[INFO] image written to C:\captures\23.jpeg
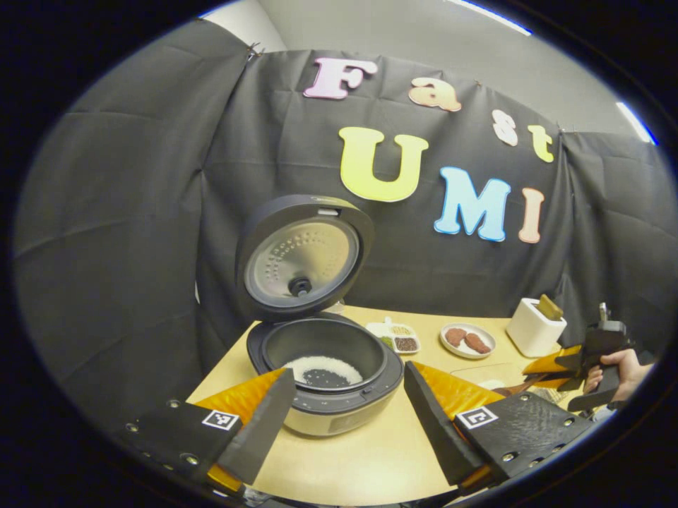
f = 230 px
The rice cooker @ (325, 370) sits 41 cm from the camera.
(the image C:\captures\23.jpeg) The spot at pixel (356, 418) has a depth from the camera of 24 cm.
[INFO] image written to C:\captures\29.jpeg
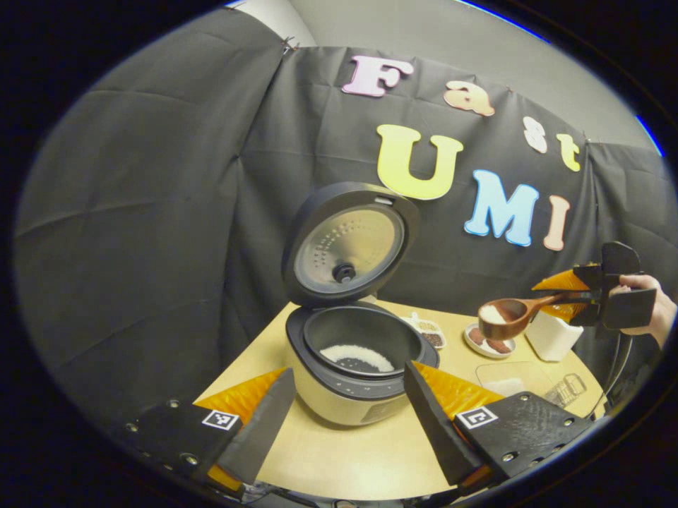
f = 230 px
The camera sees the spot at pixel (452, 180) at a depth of 76 cm.
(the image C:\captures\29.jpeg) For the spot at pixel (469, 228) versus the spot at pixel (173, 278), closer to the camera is the spot at pixel (173, 278).
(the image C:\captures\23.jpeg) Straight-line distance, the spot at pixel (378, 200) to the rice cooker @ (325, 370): 67 cm.
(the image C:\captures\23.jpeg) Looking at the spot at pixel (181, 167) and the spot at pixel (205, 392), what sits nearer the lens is the spot at pixel (205, 392).
